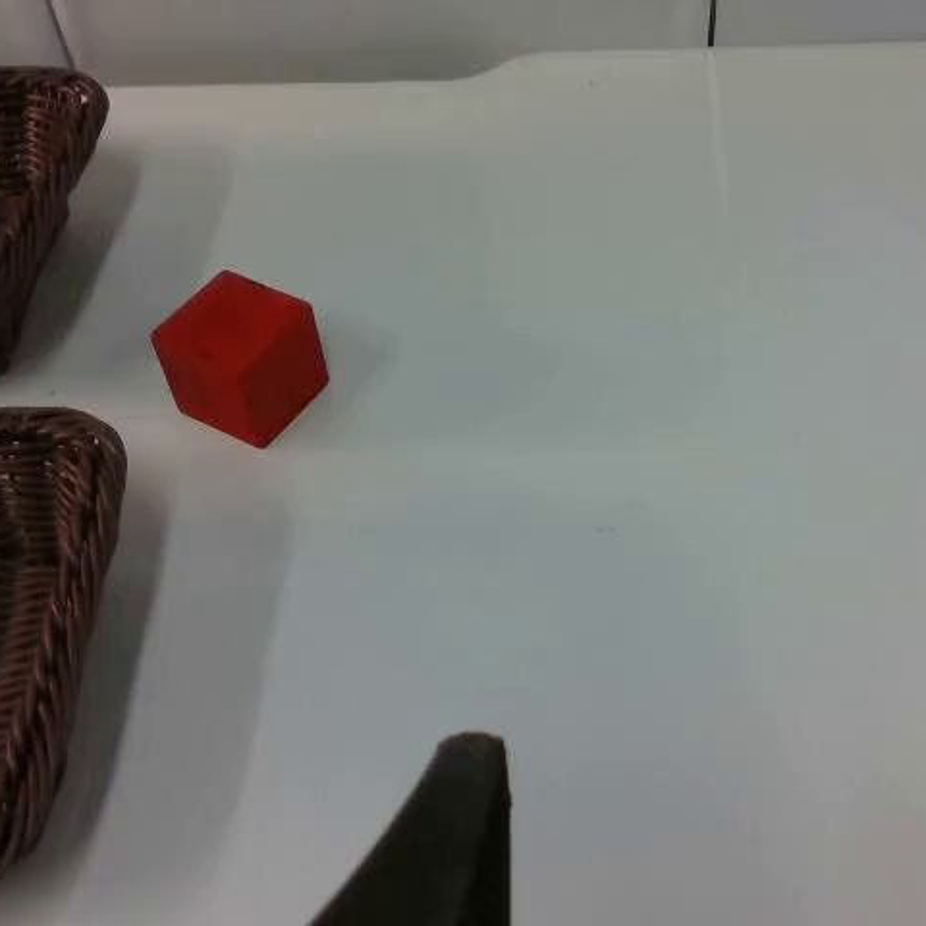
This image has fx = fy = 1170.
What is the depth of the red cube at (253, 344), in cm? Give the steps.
Physical size ≈ 7.5 cm
Edges: (186, 412), (299, 299)
Size in the image = sqrt((299 - 186)^2 + (412 - 299)^2) = 160 px
Depth = focal length * physical size / size in the image = 1170 * 7.5 / 160 = 54.8 cm
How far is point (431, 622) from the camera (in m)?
0.463
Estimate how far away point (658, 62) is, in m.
0.719
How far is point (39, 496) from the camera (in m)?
0.462
